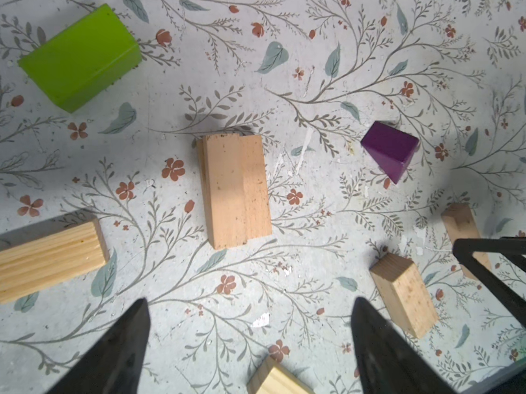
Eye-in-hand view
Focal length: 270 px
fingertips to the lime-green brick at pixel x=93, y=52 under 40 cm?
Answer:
Yes
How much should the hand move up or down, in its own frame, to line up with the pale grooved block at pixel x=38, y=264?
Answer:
Down: 3.9 cm
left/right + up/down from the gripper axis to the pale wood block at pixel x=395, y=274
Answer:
Right: 13.1 cm, down: 10.2 cm
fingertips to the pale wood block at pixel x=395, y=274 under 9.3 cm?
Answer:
No
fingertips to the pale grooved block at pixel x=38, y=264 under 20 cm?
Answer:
Yes
